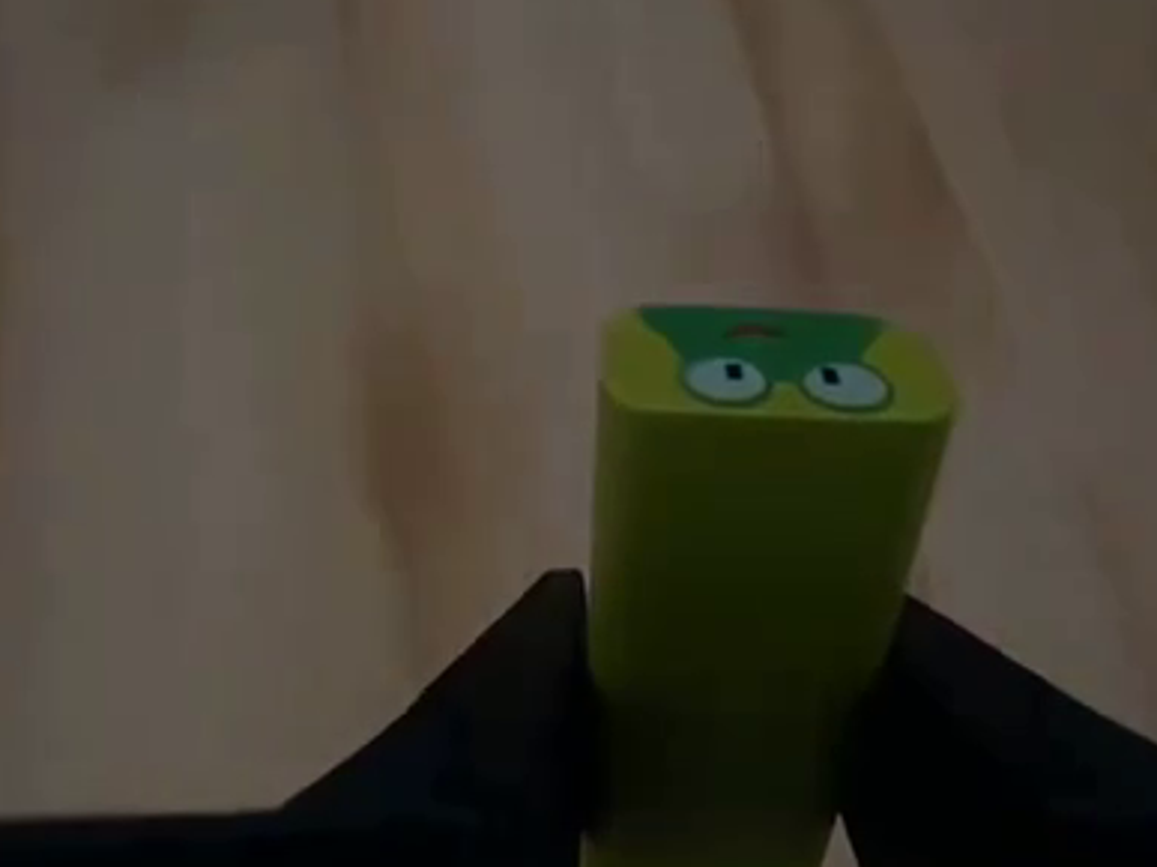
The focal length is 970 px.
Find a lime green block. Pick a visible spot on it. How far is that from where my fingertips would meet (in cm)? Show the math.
Where the fingertips would meet: at (715, 618), depth ≈ 11.0 cm
Lime green block: at (775, 411), depth ≈ 6.5 cm
Forward = object depth − fingertip depth = 6.5 − 11.0 = -4.5 cm
Right of the fingertips ≈ 0.0 cm
Down from the fingertips ≈ -2.2 cm
Distance = √(forward² + right² + down²) = √((-4.5)² + 0.0² + (-2.2)²) = 5.0 cm
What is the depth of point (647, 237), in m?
0.299
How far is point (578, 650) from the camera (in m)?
0.085
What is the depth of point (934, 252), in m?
0.295
